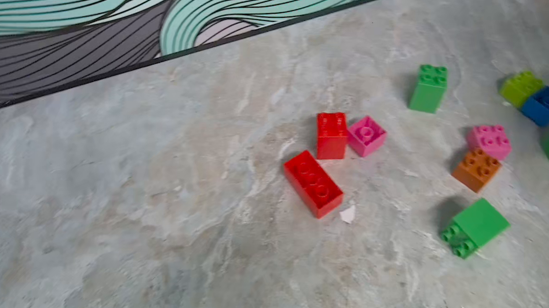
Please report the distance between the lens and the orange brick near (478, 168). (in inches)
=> about 13 inches
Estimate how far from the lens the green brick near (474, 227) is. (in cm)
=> about 28 centimeters
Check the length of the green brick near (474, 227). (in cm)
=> about 5 centimeters
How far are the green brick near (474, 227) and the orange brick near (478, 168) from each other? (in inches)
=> about 3 inches
